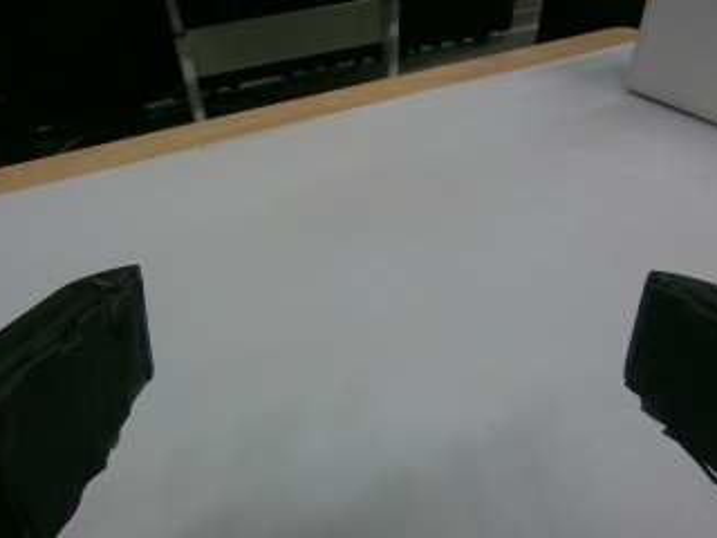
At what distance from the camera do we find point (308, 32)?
1.698 m

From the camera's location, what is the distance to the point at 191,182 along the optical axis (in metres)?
0.346

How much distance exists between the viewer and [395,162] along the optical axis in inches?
14.13

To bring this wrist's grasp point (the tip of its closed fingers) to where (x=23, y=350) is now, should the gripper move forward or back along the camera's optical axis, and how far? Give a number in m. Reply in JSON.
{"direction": "back", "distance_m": 0.053}

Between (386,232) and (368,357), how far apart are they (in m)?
0.097

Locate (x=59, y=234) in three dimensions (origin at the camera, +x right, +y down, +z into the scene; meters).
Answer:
(-0.190, -0.022, 0.301)

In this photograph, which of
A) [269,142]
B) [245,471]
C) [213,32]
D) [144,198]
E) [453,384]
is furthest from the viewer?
[213,32]

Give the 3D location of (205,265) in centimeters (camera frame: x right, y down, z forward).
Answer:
(-8.8, -0.2, 27.6)

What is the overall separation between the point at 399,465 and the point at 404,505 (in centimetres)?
1.5

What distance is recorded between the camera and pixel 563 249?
27.9cm

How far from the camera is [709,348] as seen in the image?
7.6 centimetres

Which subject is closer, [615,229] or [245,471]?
[245,471]

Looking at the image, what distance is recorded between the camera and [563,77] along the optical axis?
1.562ft

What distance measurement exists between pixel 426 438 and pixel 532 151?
25.4cm

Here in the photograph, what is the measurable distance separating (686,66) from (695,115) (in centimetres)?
4.0

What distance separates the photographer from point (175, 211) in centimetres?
31.8

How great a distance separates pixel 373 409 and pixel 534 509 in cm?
6.9

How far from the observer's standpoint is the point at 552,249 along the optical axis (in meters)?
0.279

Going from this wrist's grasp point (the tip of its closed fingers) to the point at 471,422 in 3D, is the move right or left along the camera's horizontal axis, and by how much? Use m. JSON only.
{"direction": "right", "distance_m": 0.040}

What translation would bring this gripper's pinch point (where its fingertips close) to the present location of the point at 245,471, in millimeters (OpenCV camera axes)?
(-49, 70, 70)

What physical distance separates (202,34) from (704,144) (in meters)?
1.549

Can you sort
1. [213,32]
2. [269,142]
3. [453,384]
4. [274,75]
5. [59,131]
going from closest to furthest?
[453,384] < [269,142] < [213,32] < [59,131] < [274,75]

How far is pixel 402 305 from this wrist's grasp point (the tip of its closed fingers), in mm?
136

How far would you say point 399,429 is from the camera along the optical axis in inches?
7.74

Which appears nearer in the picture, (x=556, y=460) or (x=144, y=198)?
(x=556, y=460)

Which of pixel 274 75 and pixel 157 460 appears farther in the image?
pixel 274 75

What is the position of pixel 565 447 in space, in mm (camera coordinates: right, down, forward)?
(80, 69, 190)
